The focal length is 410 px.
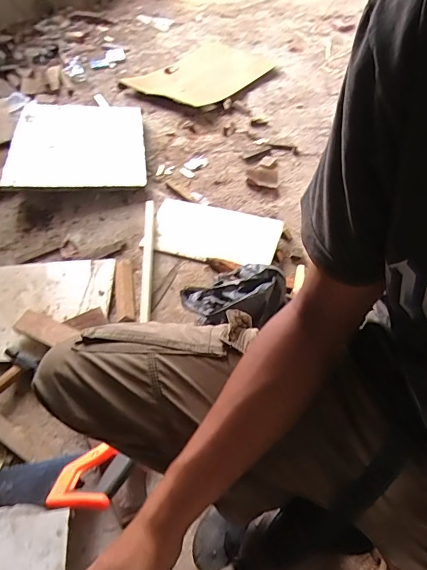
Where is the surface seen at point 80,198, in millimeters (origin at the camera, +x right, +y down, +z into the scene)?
(-353, -229, 1106)

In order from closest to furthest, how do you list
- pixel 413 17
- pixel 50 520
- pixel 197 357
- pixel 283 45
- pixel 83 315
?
pixel 413 17 → pixel 197 357 → pixel 50 520 → pixel 83 315 → pixel 283 45

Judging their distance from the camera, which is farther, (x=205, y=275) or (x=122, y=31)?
(x=122, y=31)

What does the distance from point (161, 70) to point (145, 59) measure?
0.494 feet

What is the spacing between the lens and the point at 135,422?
1.526 ft

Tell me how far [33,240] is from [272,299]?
2.135ft

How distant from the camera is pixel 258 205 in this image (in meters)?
1.193

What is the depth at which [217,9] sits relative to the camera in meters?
2.188

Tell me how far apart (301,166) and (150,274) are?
63.9 centimetres

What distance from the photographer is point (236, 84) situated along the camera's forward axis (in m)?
1.663

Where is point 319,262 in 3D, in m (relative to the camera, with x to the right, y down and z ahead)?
(0.090, -0.019, 0.347)

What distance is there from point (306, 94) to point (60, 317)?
1285 millimetres

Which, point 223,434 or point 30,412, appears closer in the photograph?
point 223,434

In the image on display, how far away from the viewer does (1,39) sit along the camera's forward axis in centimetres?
171.6

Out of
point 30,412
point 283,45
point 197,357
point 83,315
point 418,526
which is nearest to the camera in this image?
point 418,526

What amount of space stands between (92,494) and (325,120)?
1380 mm

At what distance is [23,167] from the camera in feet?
3.771

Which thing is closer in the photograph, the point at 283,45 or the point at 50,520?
the point at 50,520

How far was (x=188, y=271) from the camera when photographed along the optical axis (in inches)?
38.87

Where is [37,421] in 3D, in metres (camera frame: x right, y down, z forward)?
(-0.329, 0.256, 0.778)

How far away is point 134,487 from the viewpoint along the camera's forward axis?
66.4 cm

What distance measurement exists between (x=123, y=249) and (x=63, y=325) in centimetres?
27.0

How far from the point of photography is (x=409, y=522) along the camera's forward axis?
36.0 cm
